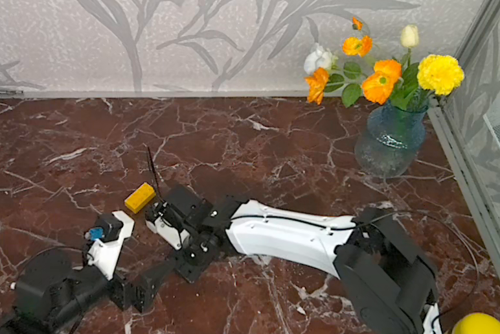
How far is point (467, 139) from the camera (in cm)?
118.7
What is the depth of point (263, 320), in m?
0.869
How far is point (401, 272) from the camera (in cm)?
54.5
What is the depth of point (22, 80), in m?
1.237
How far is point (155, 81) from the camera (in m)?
1.249
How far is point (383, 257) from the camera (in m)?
0.577
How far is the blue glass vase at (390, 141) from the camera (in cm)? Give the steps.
Edge pixels: (358, 137), (422, 145)
Physical span ~ 12.8 cm
Span in the image = sqrt((422 - 358)**2 + (145 - 137)**2) = 64 px
Focal length ~ 480 px
Distance from the camera = focal length * physical span / span in the image = 480 * 12.8 / 64 = 96.0 cm
